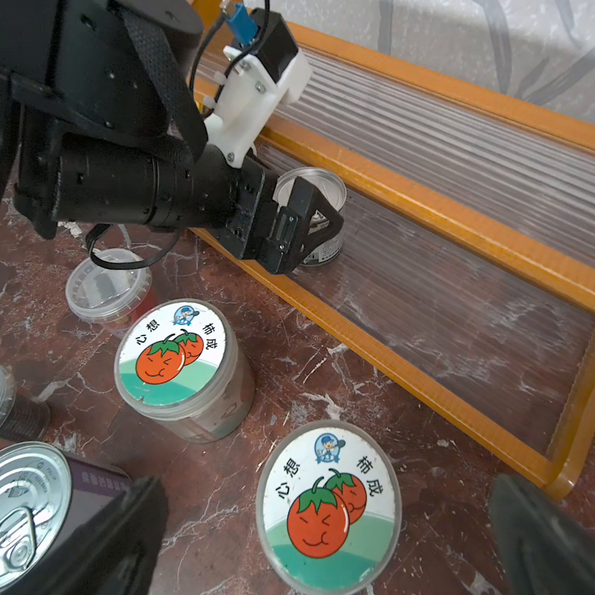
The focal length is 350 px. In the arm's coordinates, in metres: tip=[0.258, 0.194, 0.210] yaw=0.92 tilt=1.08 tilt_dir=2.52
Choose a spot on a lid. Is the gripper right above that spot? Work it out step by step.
Lid: at (330, 504)
Spot straight below the gripper: (336, 522)
Error right in the image ≈ -0.004 m
Error up in the image ≈ 0.008 m
Image right, in the arm's axes = (cos(yaw), sin(yaw)) = (cos(0.92), sin(0.92)) = (0.606, 0.796)
Image up, in the arm's axes = (-sin(yaw), cos(yaw)) = (-0.796, 0.606)
Move = error right × image right + error up × image up = -0.004 × (0.606, 0.796) + 0.008 × (-0.796, 0.606) = (-0.009, 0.002) m
New position = tip + move = (0.258, 0.194) + (-0.009, 0.002) = (0.249, 0.196) m
Length of the move = √((-0.009)² + 0.002²) = 0.009 m
Lined up (within 0.02 m)? 0.009 < 0.02, so yes
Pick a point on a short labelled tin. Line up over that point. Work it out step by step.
Short labelled tin: at (32, 491)
Spot straight below the gripper: (336, 522)
Error right in the image ≈ -0.185 m
Error up in the image ≈ 0.012 m
Image right, in the arm's axes = (cos(yaw), sin(yaw)) = (cos(0.92), sin(0.92)) = (0.606, 0.796)
Image up, in the arm's axes = (-sin(yaw), cos(yaw)) = (-0.796, 0.606)
Move = error right × image right + error up × image up = -0.185 × (0.606, 0.796) + 0.012 × (-0.796, 0.606) = (-0.122, -0.140) m
New position = tip + move = (0.258, 0.194) + (-0.122, -0.140) = (0.136, 0.054) m
Length of the move = √((-0.122)² + (-0.140)²) = 0.186 m
Already lined up (within 0.02 m)? 0.186 ≥ 0.02, so no
